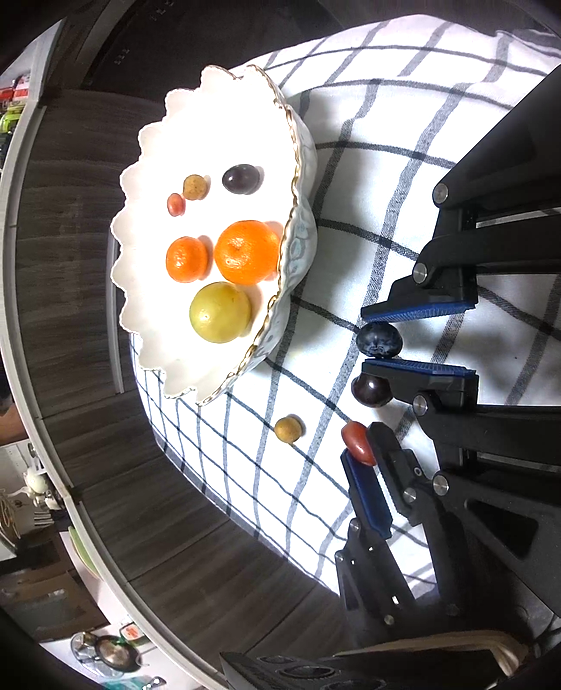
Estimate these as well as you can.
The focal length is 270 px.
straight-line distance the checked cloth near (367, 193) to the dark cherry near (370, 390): 12.2 cm
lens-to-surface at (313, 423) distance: 20.8 cm
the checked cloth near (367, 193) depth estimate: 14.4 cm
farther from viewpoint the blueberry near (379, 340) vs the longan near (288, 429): The longan
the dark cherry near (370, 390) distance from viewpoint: 14.8 cm
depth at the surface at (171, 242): 27.0 cm
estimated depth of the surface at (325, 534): 22.4 cm
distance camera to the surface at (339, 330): 17.9 cm
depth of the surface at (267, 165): 17.3 cm
